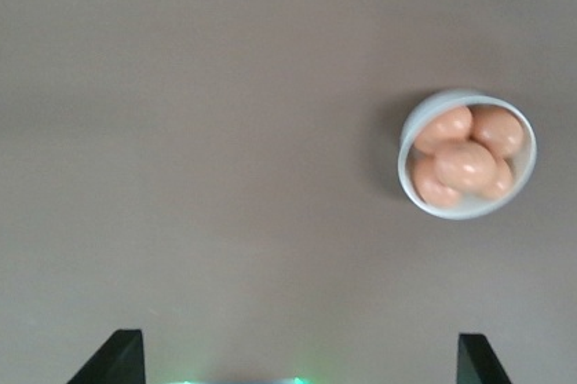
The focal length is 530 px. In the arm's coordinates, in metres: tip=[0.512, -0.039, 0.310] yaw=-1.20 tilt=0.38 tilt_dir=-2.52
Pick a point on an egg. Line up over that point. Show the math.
Egg: at (452, 127)
Going straight down, the gripper lands at: (285, 48)
Offset right in the image ≈ 0.133 m
Offset up in the image ≈ -0.060 m
Image right, in the arm's axes = (cos(yaw), sin(yaw)) = (cos(-1.20), sin(-1.20)) = (0.362, -0.932)
Image up, in the arm's axes = (-sin(yaw), cos(yaw)) = (0.932, 0.362)
Move = offset right * image right + offset up * image up = 0.133 * (0.362, -0.932) + (-0.060) * (0.932, 0.362) = (-0.008, -0.146) m
Target = tip + move = (0.512, -0.039) + (-0.008, -0.146) = (0.504, -0.185) m
Distance to move = sqrt((-0.008)^2 + (-0.146)^2) = 0.146 m
Lined up already (within 0.02 m)? 0.146 >= 0.02, so no
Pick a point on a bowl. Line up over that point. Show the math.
Bowl: at (473, 207)
Going straight down, the gripper lands at: (285, 48)
Offset right in the image ≈ 0.162 m
Offset up in the image ≈ -0.147 m
Image right, in the arm's axes = (cos(yaw), sin(yaw)) = (cos(-1.20), sin(-1.20)) = (0.362, -0.932)
Image up, in the arm's axes = (-sin(yaw), cos(yaw)) = (0.932, 0.362)
Move = offset right * image right + offset up * image up = 0.162 * (0.362, -0.932) + (-0.147) * (0.932, 0.362) = (-0.078, -0.204) m
Target = tip + move = (0.512, -0.039) + (-0.078, -0.204) = (0.434, -0.243) m
Distance to move = sqrt((-0.078)^2 + (-0.204)^2) = 0.218 m
Lined up already (within 0.02 m)? 0.218 >= 0.02, so no
